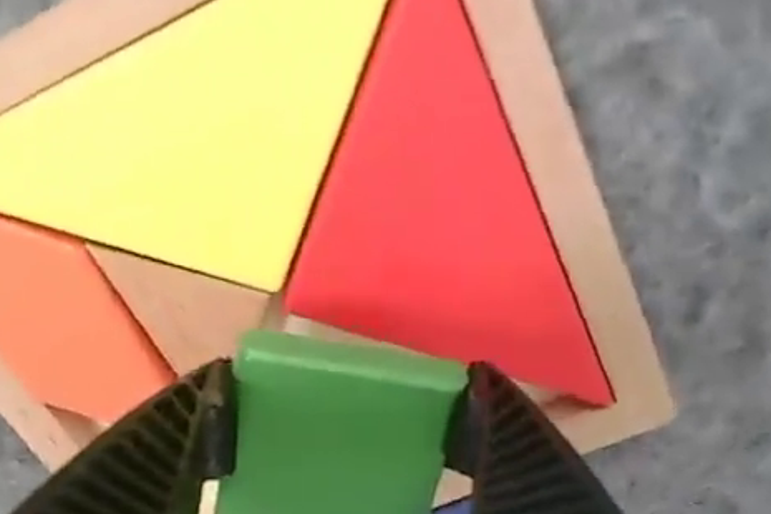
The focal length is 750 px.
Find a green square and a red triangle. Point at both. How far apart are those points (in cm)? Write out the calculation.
Green square: at (340, 450), depth: about 12.5 cm
Red triangle: at (435, 216), depth: about 13.7 cm
Offset across the image: about 4.3 cm
Depth offset = 13.7 - 12.5 = 1.2 cm
Distance = sqrt(offset across the image^2 + depth offset^2) = sqrt(4.3^2 + 1.2^2) = 4.5 cm
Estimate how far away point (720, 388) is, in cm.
16.9
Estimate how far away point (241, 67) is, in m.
0.123
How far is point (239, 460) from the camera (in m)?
0.126
